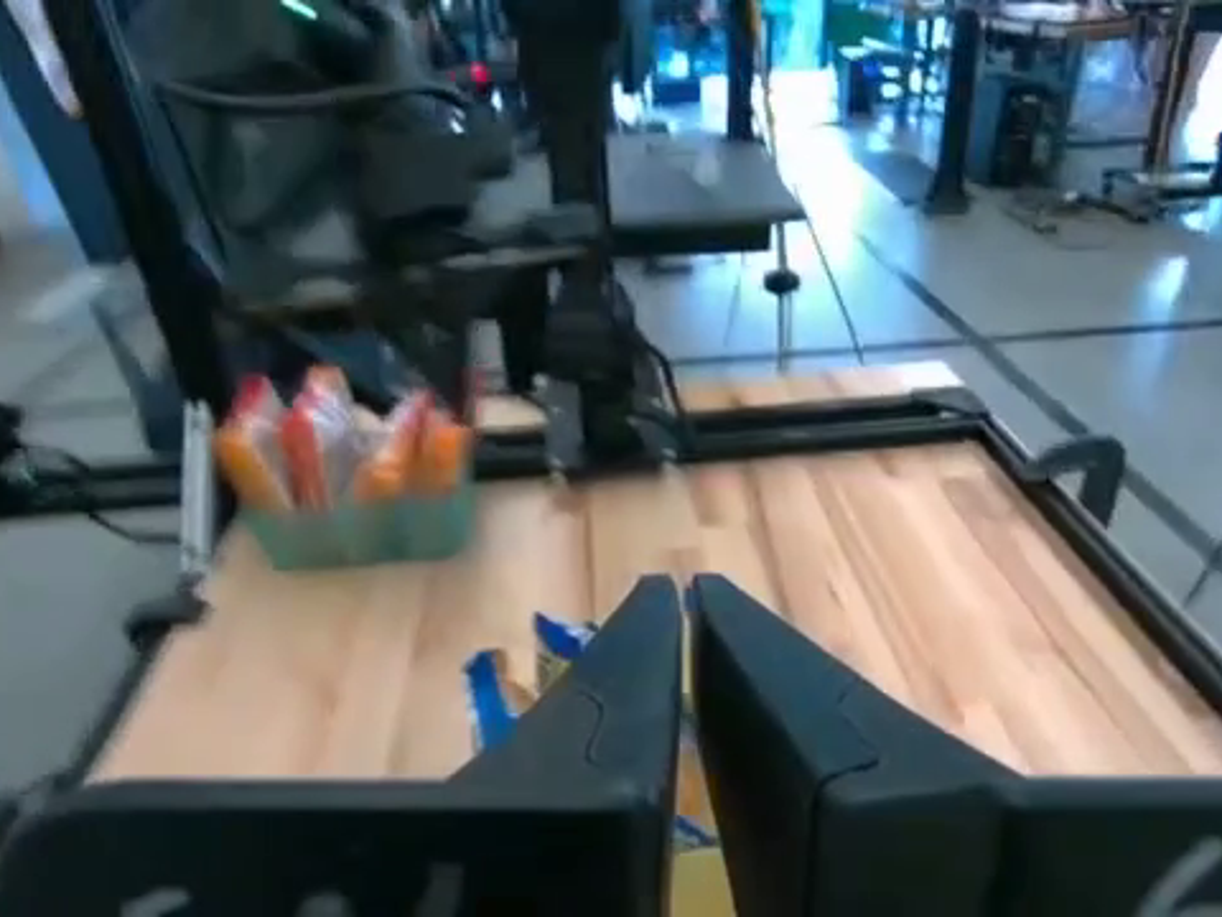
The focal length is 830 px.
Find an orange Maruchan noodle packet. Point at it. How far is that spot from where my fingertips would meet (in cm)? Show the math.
Where the fingertips would meet: pixel (690, 606), depth: about 10.9 cm
Orange Maruchan noodle packet: pixel (248, 434), depth: about 65.0 cm
Ahead = object depth - fingertip depth = 65.0 - 10.9 = 54.1 cm
Right of the fingertips: about -29.7 cm
Down from the fingertips: about -4.3 cm
Distance = sqrt(ahead^2 + right^2 + down^2) = sqrt(54.1^2 + (-29.7)^2 + (-4.3)^2) = 61.9 cm
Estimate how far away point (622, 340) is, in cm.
74.0
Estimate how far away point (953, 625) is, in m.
0.60
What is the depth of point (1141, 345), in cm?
296.2
